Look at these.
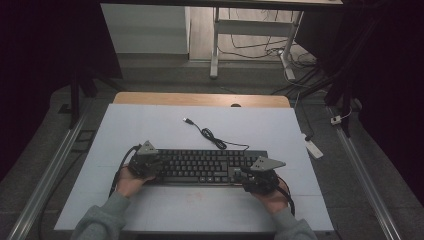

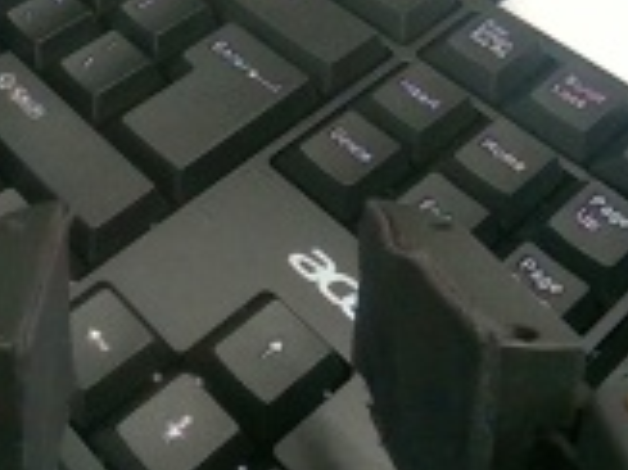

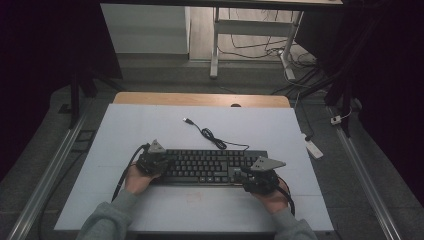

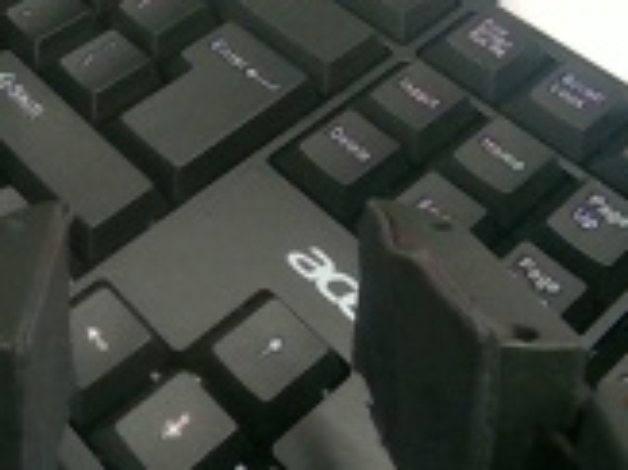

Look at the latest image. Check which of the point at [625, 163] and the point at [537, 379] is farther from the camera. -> The point at [625, 163]
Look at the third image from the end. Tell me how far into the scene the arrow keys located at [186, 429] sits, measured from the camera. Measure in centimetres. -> 12.0 centimeters
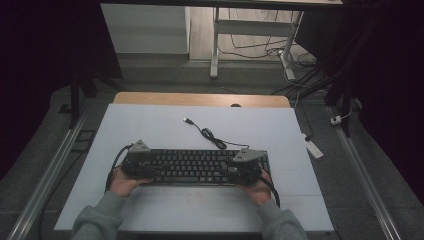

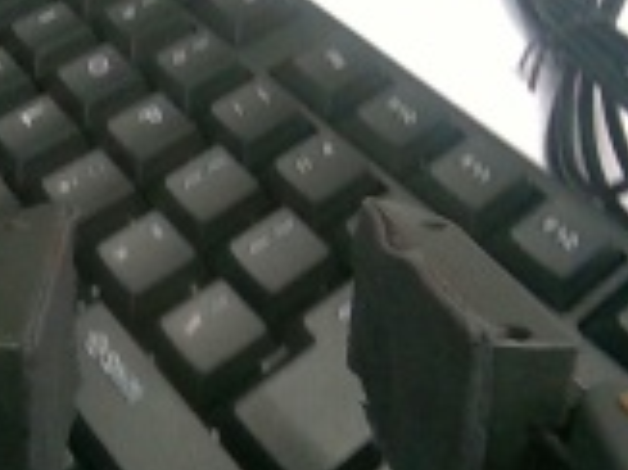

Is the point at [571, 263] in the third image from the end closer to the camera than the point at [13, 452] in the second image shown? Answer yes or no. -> No
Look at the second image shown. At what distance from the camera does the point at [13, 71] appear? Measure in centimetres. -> 15.4 centimeters
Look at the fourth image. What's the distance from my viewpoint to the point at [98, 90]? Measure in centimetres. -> 15.3 centimeters
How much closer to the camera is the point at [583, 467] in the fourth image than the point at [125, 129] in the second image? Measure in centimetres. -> 7.7 centimeters
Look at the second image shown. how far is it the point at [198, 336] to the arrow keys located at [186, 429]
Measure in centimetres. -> 1.7 centimeters
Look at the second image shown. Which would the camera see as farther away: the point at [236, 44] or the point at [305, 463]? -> The point at [236, 44]
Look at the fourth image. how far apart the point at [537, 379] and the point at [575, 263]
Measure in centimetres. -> 7.5 centimeters
